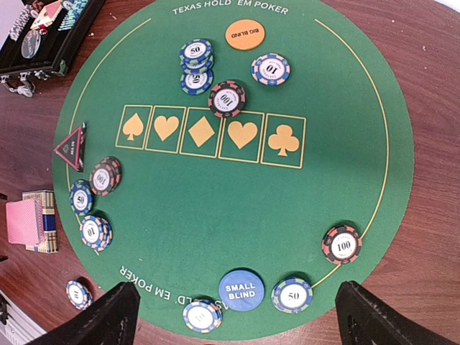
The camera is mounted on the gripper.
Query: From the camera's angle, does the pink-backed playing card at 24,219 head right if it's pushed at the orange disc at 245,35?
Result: yes
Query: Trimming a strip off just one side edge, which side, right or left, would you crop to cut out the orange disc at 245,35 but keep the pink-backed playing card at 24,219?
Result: right
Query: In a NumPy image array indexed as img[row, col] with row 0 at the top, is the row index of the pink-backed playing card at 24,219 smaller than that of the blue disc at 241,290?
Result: yes
